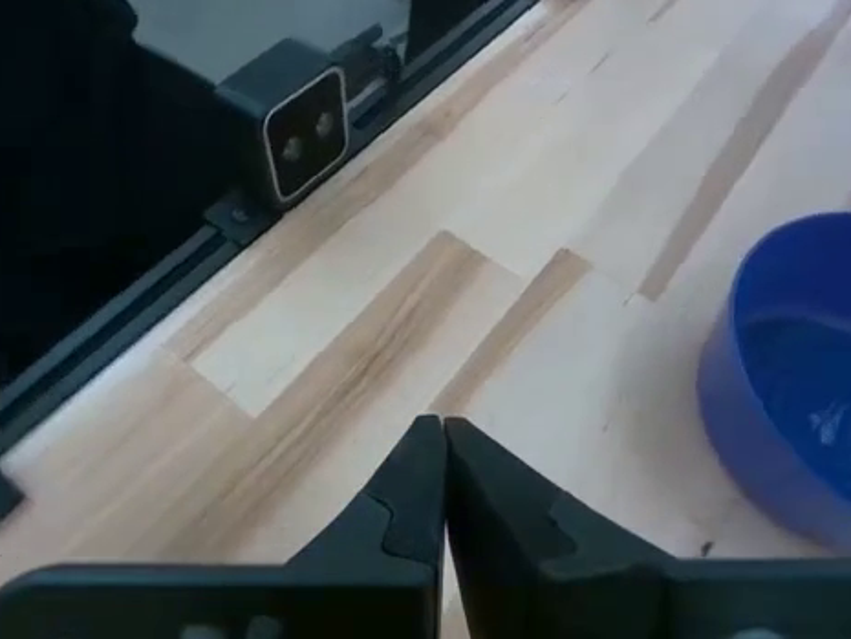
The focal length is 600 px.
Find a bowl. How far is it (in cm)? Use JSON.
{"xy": [850, 403], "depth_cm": 21.5}
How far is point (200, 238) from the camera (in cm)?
23.7
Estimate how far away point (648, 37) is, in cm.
31.6
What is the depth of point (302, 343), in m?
0.22
